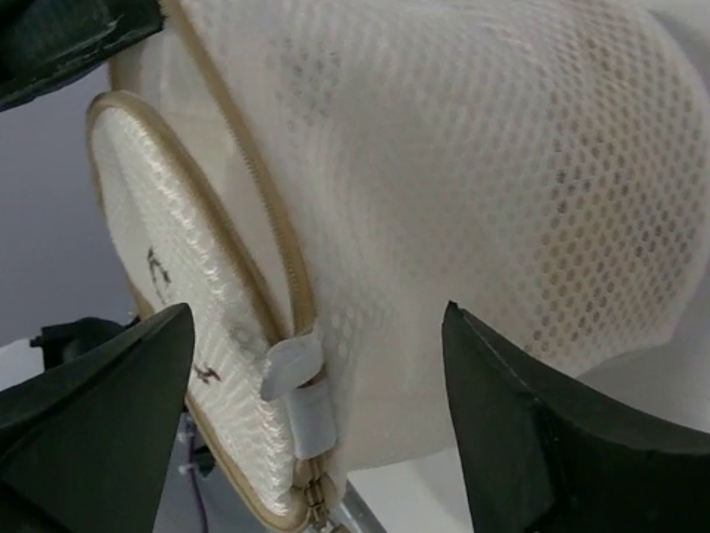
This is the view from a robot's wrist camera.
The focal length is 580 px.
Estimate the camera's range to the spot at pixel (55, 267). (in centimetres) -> 71.7 cm
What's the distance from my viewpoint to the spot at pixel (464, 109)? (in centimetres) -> 15.2 cm
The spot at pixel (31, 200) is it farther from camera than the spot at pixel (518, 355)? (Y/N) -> Y
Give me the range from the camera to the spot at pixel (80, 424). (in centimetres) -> 8.4 cm
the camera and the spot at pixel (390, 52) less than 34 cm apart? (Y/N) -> Y
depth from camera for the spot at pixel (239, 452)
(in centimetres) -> 17.1 cm
